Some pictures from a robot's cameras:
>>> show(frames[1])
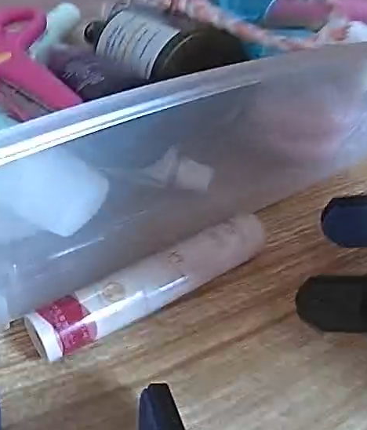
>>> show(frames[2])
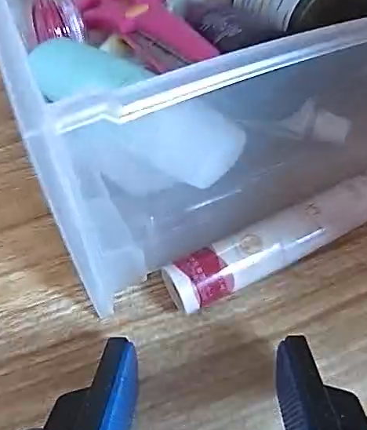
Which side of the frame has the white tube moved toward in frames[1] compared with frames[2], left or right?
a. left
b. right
a. left
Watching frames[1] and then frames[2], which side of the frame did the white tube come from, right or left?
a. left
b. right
a. left
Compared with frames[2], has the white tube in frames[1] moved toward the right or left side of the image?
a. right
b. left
b. left
